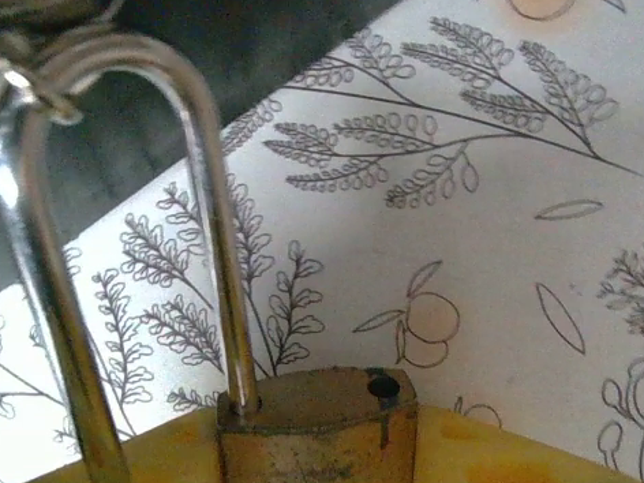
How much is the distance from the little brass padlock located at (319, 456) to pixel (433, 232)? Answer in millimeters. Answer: Around 42 millimetres.
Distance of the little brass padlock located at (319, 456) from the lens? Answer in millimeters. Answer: Around 78 millimetres.
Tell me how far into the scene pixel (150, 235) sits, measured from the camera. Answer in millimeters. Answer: Around 101 millimetres.
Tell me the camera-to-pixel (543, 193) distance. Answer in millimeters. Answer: Around 93 millimetres.
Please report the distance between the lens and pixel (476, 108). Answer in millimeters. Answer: Around 94 millimetres.
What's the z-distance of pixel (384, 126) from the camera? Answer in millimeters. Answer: Around 96 millimetres.
